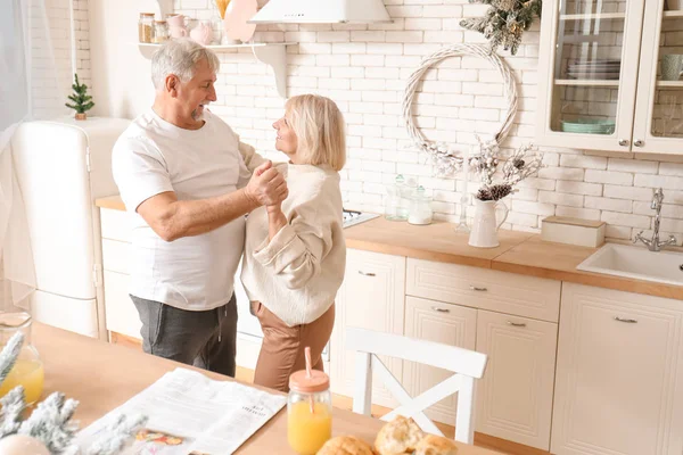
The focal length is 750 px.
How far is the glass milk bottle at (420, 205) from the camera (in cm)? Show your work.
Endpoints: (420, 185), (417, 225)
Real size ≈ 19.1 cm
Size in the image = √((420 - 417)² + (225 - 185)²) = 40 px
Distance from the camera = focal length × real size / size in the image = 750 × 19.1 / 40 = 358.1 cm
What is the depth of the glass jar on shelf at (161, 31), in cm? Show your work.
Endpoints: (160, 20), (160, 43)
Real size ≈ 13.0 cm
Size in the image = 43 - 20 = 23 px
Distance from the camera = focal length × real size / size in the image = 750 × 13.0 / 23 = 423.9 cm
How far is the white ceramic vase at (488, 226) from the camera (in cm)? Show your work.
Endpoints: (492, 200), (485, 248)
Real size ≈ 20.3 cm
Size in the image = √((492 - 485)² + (248 - 200)²) = 49 px
Distance from the camera = focal length × real size / size in the image = 750 × 20.3 / 49 = 310.7 cm
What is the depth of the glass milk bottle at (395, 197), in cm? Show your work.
Endpoints: (398, 174), (397, 220)
Real size ≈ 22.5 cm
Size in the image = √((398 - 397)² + (220 - 174)²) = 46 px
Distance from the camera = focal length × real size / size in the image = 750 × 22.5 / 46 = 366.8 cm
